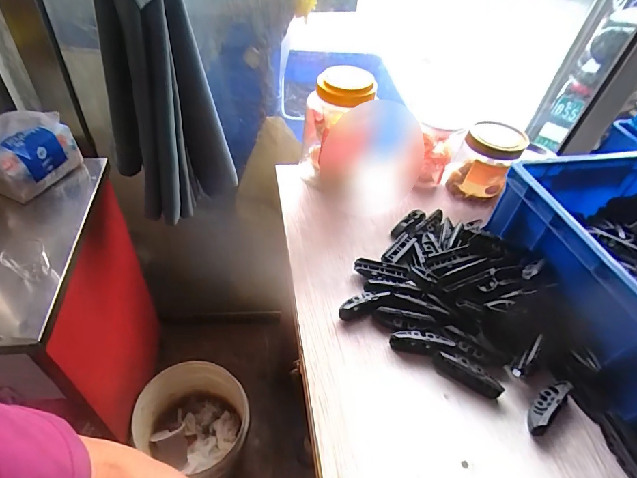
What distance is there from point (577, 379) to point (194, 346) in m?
1.086

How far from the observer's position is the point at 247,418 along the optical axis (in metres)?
0.863

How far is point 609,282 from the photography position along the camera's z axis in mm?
413

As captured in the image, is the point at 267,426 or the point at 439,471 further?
the point at 267,426

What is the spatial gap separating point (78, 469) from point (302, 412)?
0.842 m

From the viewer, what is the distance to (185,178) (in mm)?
687

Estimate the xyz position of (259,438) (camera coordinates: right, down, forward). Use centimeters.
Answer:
(-17.1, 56.6, 105.1)

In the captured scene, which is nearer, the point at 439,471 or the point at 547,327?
the point at 439,471

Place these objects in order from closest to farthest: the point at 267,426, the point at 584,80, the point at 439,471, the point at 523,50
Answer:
1. the point at 439,471
2. the point at 267,426
3. the point at 523,50
4. the point at 584,80

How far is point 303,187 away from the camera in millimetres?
640

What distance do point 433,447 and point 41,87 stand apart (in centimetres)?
86.1

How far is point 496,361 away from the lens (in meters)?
0.446

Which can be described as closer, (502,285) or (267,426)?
(502,285)

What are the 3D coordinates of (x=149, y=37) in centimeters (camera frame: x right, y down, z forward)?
(-23.3, -27.6, 51.1)

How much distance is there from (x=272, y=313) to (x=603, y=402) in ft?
3.068

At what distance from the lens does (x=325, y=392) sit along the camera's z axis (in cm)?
40.6

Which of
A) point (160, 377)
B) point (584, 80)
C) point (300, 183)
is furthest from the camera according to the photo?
point (584, 80)

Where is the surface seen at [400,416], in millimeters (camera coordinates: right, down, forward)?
(82, 184, 401)

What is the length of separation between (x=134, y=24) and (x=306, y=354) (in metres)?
0.490

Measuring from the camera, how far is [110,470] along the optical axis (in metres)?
0.293

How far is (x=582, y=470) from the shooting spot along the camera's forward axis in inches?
15.39

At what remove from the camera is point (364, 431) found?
15.19 inches

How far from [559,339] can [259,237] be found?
34.20 inches
